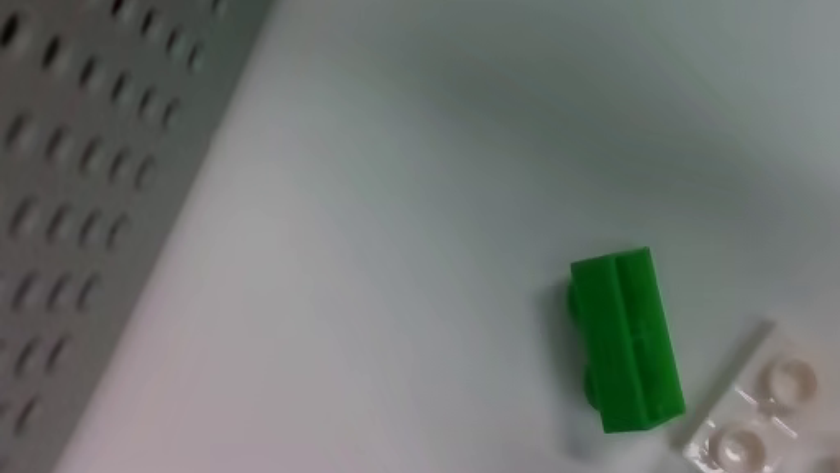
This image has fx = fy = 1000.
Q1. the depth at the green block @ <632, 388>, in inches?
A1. 7.1

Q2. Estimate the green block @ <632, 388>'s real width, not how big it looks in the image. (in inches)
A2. 0.6

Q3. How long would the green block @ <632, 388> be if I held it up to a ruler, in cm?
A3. 3.1

